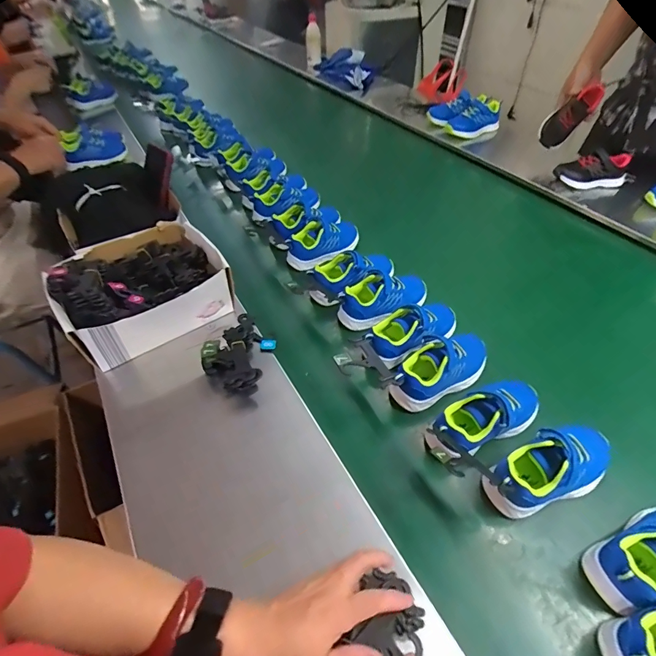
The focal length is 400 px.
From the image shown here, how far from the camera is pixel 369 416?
59.2 centimetres

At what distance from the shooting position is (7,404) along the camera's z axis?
48.10 inches

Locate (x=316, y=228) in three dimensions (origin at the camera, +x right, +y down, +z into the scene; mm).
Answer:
(-24, -198, 795)

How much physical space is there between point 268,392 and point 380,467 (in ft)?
0.617

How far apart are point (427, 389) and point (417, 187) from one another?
104.7cm

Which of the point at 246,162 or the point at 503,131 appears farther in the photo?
the point at 503,131

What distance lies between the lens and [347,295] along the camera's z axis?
65.4cm

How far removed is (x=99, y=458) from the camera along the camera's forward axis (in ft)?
3.952

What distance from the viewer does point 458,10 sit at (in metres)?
2.084

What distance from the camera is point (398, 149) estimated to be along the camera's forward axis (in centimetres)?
141.2

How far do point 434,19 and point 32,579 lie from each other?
7.660ft

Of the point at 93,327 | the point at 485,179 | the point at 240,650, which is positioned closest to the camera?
the point at 240,650

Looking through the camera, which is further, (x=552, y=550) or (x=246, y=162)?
(x=246, y=162)

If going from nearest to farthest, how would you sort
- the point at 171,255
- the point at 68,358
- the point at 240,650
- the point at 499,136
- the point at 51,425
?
the point at 240,650
the point at 171,255
the point at 51,425
the point at 68,358
the point at 499,136

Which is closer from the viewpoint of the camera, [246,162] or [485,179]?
[246,162]

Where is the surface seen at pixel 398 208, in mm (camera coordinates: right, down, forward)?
(248, -422, 1404)

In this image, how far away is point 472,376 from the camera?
1.920 ft

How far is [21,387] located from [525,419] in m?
1.760

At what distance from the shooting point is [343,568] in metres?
0.362

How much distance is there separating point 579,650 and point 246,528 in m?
0.393

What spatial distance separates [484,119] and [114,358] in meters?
1.180

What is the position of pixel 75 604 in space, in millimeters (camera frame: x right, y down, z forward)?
(-181, 199, 285)

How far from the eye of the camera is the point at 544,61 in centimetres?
176.4
